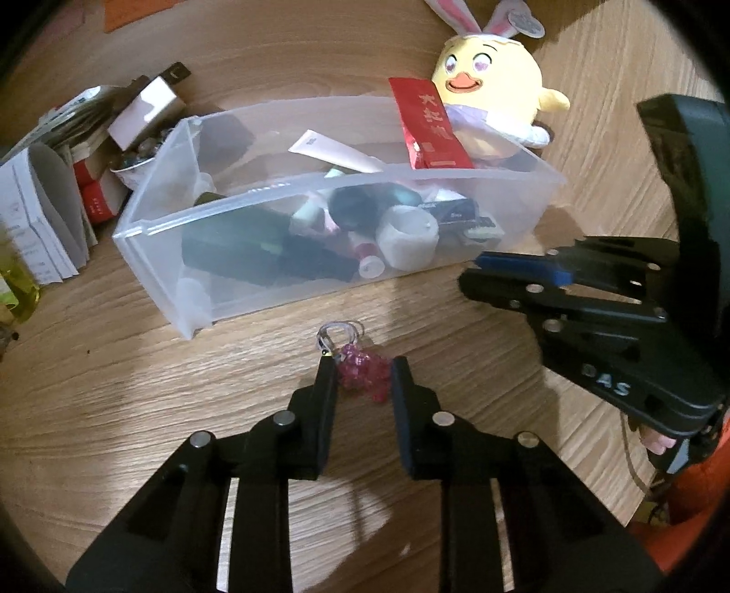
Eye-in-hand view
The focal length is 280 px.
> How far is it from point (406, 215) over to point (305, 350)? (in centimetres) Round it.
approximately 8 cm
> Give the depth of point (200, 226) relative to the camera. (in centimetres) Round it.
approximately 9 cm
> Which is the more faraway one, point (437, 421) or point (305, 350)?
point (305, 350)
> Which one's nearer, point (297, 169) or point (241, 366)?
point (241, 366)
